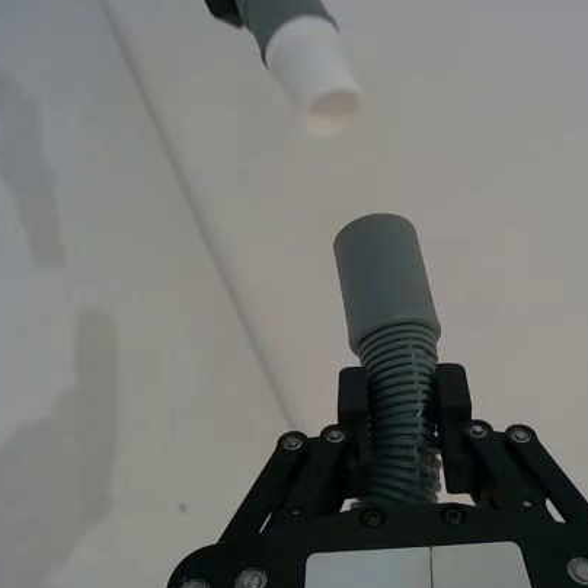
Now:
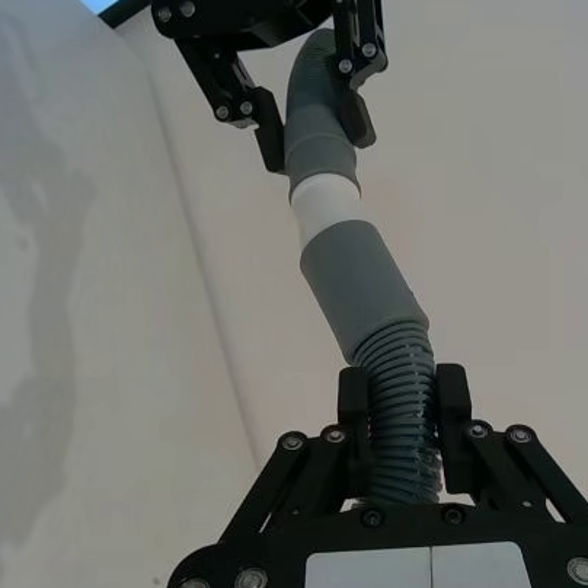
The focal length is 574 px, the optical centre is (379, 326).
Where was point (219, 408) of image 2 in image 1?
[219, 316]
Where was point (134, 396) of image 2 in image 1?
[123, 309]
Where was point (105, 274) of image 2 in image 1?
[69, 185]
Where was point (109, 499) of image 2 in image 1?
[114, 415]
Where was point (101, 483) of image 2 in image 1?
[101, 399]
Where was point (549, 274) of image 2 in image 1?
[553, 129]
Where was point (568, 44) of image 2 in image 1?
out of view
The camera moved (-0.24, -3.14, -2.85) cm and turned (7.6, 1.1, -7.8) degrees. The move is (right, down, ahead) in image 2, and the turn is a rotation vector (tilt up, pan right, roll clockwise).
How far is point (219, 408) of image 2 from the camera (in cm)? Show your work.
Match in image 1: (219, 316)
Lens distortion: small
With the camera's turn undone = (219, 316) rotated by (-7.6, -1.1, 7.8) degrees = (204, 370)
Disparity in y = 370 - 408 = -38 px
Pixels from centre = 370 - 326 = 44 px
Depth = (focal length · move down - pixels from centre · move ahead) / disparity = (574 · (-3.14) - 44 · (-2.85)) / (-38) = (-1802.36 - (-125.4)) / (-38) = -1676.96 / (-38) = 44.1 cm
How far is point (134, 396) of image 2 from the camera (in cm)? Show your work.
Match in image 1: (123, 309)
Lens distortion: small
With the camera's turn undone = (123, 309) rotated by (-7.6, -1.1, 7.8) degrees = (109, 349)
Disparity in y = 349 - 396 = -47 px
Pixels from centre = 349 - 326 = 23 px
Depth = (focal length · move down - pixels from centre · move ahead) / disparity = (574 · (-3.14) - 23 · (-2.85)) / (-47) = (-1802.36 - (-65.55)) / (-47) = -1736.81 / (-47) = 37.0 cm
